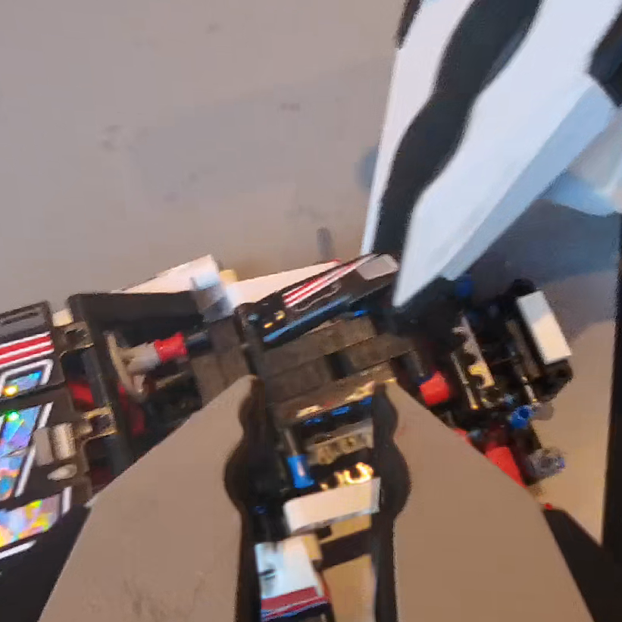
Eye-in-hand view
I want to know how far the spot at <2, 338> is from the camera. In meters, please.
It's roughly 0.163 meters from the lens.
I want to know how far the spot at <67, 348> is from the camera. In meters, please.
It's roughly 0.162 meters from the lens.
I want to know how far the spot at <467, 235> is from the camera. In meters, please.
It's roughly 0.152 meters from the lens.
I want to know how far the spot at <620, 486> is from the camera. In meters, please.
It's roughly 0.281 meters from the lens.
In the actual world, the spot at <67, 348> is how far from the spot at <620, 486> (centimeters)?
Estimated: 25.7 centimeters.
